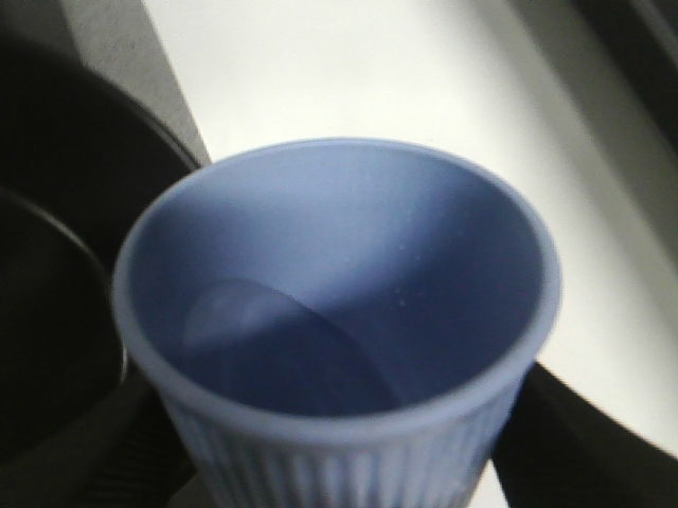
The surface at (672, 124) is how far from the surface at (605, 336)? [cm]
Best guess: 13.4 cm.
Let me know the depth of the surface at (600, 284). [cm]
Approximately 31.0 cm.
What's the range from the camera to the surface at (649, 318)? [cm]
Looks like 29.8 cm.
